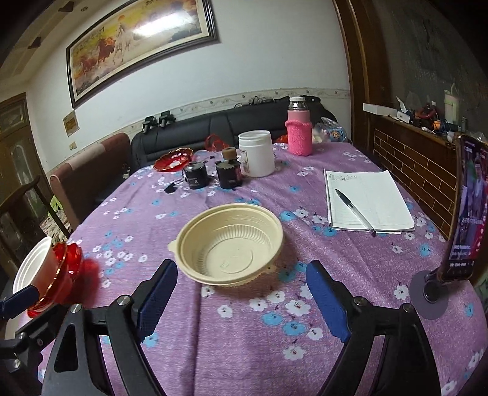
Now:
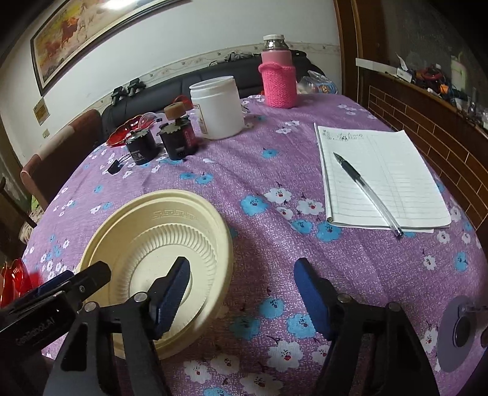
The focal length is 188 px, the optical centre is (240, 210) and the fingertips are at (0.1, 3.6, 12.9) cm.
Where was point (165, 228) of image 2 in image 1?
[232, 227]
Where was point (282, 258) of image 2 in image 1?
[305, 242]
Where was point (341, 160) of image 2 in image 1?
[339, 193]
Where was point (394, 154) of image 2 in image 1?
[377, 187]
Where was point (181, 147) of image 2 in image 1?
[233, 180]
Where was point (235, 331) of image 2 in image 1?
[281, 278]
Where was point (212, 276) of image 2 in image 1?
[268, 251]
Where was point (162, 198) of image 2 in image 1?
[235, 208]
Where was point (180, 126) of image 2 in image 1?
[233, 165]
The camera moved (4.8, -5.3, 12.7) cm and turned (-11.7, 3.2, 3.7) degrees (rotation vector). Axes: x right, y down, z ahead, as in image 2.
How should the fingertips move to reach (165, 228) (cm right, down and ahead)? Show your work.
Same point in image 1: (232, 227)
Lens distortion: too large to triangulate
Depth ~ 18.0 cm
Right of the camera ~ -7.7 cm
Down from the camera ~ 1.9 cm
Offset = (right, down, depth) - fingertips = (-7.7, 1.9, 18.0) - (0.1, 3.6, 12.9) = (-7.8, -1.7, 5.1) cm
Between the fingers? no
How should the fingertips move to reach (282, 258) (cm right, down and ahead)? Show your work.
Same point in image 1: (305, 242)
Lens distortion: small
Corrected for the turn = (305, 242) rotated by (11.7, -3.2, -3.7) degrees = (293, 199)
Disparity in y = 199 - 258 = -59 px
Pixels from centre = 199 - 210 = -11 px
Depth = (focal length * move down - pixels from centre * move ahead) / disparity = (188 * (-5.3) - (-11) * 12.7) / (-59) = (-996.4 - (-139.7)) / (-59) = -856.7 / (-59) = 14.5 cm
Right of the camera ~ 3.4 cm
Down from the camera ~ 3.8 cm
Offset = (right, down, depth) - fingertips = (3.4, 3.8, 14.5) - (0.1, 3.6, 12.9) = (3.3, 0.2, 1.6) cm
Between the fingers? maybe
